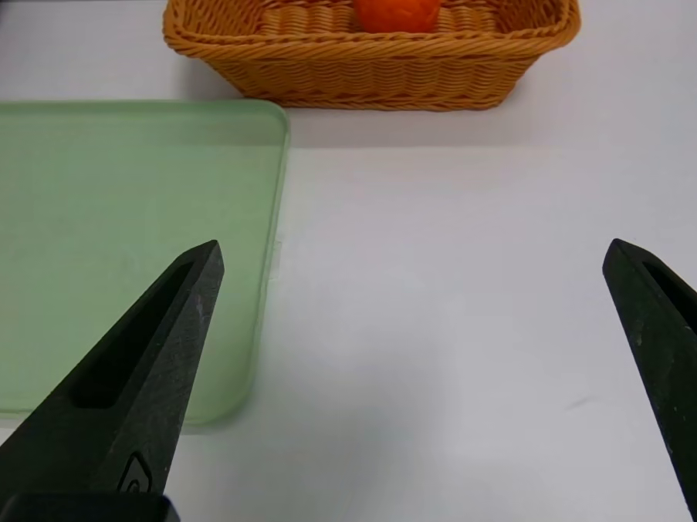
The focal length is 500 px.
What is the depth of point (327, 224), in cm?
36.9
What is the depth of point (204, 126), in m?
0.42
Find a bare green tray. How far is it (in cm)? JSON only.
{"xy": [43, 200], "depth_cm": 38.6}
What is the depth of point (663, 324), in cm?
9.4
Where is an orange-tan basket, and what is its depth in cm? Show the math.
Pixel: (287, 45)
Edge pixels: (181, 53), (543, 53)
Size in the image = 543 - 181 = 362 px
True size ≈ 24.6 cm
Distance from the camera = focal length · true size / size in the image = 500 · 24.6 / 362 = 34.0 cm
